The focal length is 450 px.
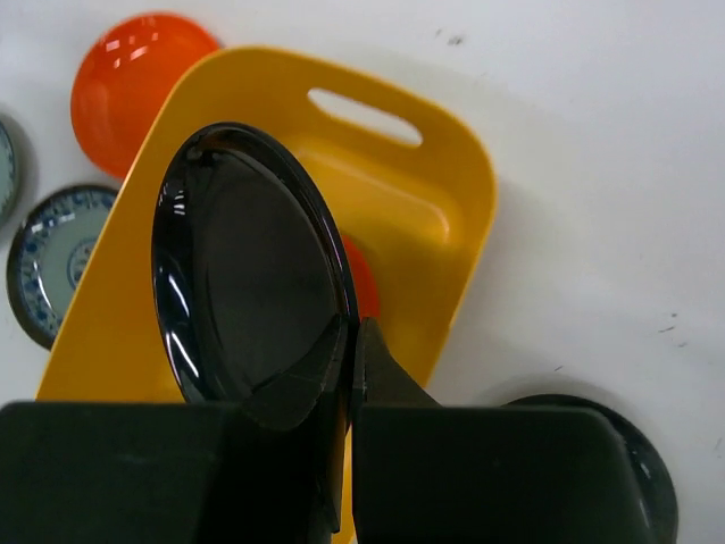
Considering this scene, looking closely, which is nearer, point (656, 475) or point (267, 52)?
point (267, 52)

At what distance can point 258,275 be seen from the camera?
17.8cm

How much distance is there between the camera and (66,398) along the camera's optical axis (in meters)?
0.291

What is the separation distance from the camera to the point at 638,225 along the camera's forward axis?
32.0cm

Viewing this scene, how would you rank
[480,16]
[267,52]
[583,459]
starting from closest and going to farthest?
1. [583,459]
2. [267,52]
3. [480,16]

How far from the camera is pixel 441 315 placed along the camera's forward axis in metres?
0.282

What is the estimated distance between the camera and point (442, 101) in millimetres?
353

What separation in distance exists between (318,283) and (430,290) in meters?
0.196

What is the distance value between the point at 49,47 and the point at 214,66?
27.7cm

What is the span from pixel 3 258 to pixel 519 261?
462 mm

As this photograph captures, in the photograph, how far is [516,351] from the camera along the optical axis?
13.01 inches

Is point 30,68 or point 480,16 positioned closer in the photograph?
point 480,16

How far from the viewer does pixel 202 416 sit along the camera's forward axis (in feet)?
0.111

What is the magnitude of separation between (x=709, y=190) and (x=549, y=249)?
12.0 centimetres

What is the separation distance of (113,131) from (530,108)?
0.360 metres

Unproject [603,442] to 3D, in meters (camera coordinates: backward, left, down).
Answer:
(-0.032, -0.018, 0.012)

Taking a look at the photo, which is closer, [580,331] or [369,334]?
[369,334]

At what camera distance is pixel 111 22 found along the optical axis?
41.5 centimetres

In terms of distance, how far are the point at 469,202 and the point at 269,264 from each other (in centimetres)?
16.0

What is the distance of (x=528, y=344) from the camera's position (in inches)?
12.95

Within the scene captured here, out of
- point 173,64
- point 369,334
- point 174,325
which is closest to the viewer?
point 369,334

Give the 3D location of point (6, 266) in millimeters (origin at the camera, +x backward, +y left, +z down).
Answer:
(-398, 316, -5)

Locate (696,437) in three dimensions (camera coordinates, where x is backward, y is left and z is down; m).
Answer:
(-0.304, -0.233, 0.116)
